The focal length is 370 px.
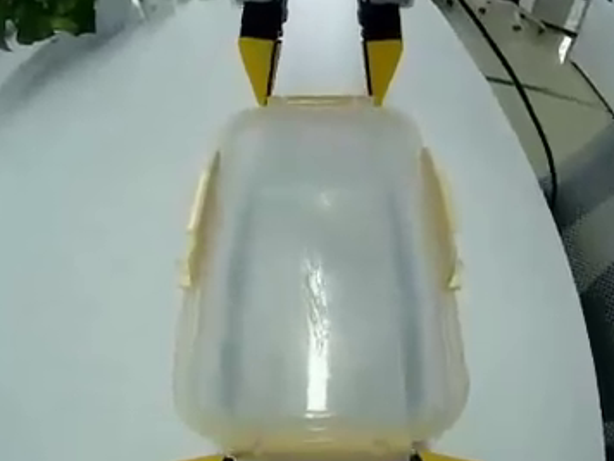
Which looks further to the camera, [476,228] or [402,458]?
[476,228]

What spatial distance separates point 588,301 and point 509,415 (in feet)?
0.486

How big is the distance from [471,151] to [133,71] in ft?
1.295

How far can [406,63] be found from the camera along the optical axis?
1.200ft

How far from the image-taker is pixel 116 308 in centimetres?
21.2

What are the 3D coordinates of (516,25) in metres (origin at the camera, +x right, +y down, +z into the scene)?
(1.671, -1.818, 2.355)

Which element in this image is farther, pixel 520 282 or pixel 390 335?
pixel 520 282

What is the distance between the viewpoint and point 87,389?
18.1 cm

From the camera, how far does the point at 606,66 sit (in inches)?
68.62

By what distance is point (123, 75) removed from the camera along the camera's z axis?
15.46 inches

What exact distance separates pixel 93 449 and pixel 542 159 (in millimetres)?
1793

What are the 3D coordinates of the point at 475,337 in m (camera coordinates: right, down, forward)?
(0.098, 0.060, 0.190)

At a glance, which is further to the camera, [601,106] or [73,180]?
[601,106]

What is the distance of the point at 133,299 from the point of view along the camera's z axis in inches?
8.48

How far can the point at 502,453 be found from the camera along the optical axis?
0.149 metres

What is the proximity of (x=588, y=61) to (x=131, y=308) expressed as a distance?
307.7cm

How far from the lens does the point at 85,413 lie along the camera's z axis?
0.567 feet
